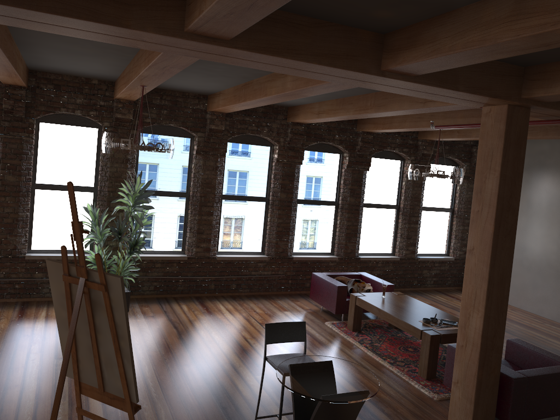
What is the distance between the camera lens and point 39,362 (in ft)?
17.2

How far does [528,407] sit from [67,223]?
257 inches

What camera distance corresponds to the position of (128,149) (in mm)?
5245

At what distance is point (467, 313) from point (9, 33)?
506 centimetres

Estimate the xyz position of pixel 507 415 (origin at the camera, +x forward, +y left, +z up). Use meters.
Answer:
(4.49, -2.11, -2.12)

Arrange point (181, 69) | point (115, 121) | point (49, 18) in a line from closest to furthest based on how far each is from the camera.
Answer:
point (49, 18), point (181, 69), point (115, 121)

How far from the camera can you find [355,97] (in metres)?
6.61

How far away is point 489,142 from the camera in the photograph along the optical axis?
176 inches

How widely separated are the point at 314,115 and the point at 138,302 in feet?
13.3

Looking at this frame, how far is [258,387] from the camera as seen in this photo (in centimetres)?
512

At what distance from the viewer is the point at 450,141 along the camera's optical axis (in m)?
10.2

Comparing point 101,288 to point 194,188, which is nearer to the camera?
point 101,288

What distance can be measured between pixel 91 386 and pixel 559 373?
427cm

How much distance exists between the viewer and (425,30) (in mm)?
3156

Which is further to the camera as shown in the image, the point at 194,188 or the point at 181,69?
the point at 194,188

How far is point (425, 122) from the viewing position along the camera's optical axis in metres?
7.47

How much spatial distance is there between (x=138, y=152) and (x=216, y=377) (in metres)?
2.59

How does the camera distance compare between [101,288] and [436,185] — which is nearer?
[101,288]

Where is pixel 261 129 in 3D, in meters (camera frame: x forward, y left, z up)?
(8.44, 0.33, 1.01)

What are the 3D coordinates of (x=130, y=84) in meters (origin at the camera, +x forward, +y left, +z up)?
(5.57, 1.72, 1.19)

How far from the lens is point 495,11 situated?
8.65 feet

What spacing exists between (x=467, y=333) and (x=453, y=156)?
632 cm

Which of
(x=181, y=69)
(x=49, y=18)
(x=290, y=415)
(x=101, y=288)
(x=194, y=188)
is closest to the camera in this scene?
(x=49, y=18)
